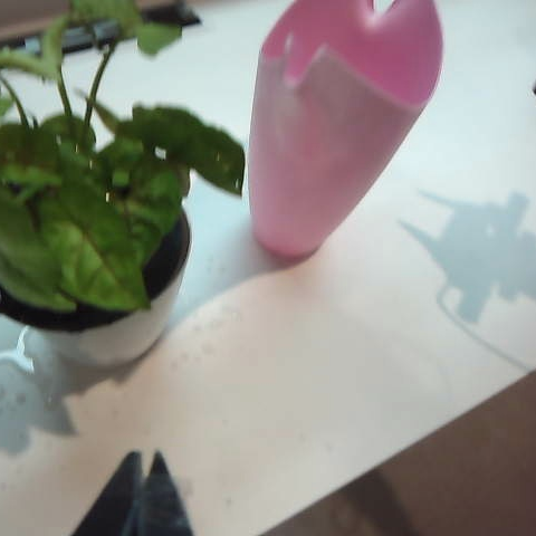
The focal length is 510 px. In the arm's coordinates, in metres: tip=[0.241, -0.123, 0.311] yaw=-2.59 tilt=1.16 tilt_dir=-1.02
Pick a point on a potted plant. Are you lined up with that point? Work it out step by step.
Potted plant: pixel (66, 226)
Where the gripper would land, going straight down: below the image
Gap right in the image ≈ -0.047 m
Gap up in the image ≈ 0.120 m
Image right, in the arm's axes = (cos(yaw), sin(yaw)) = (cos(-2.59), sin(-2.59)) = (-0.852, -0.524)
Image up, in the arm's axes = (-sin(yaw), cos(yaw)) = (0.524, -0.852)
Move = gap right × image right + gap up × image up = -0.047 × (-0.852, -0.524) + 0.120 × (0.524, -0.852) = (0.103, -0.078) m
Target = tip + move = (0.241, -0.123) + (0.103, -0.078) = (0.344, -0.201) m
Distance to move = √(0.103² + (-0.078)²) = 0.129 m
Lined up (within 0.02 m)? 0.129 ≥ 0.02, so no
